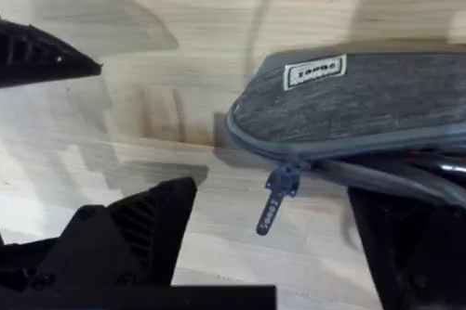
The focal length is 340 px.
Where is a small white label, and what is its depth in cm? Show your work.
Pixel: (310, 71)
Edge pixels: (284, 78), (346, 66)
Apparent size = sqrt((346 - 284)^2 + (78 - 66)^2) = 63 px
Physical size ≈ 3.6 cm
Distance from the camera = focal length * physical size / apparent size = 340 * 3.6 / 63 = 19.4 cm
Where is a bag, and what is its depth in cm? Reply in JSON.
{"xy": [335, 114], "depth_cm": 16.7}
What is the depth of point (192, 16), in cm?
24.6
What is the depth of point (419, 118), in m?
0.149
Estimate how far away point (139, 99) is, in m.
0.284
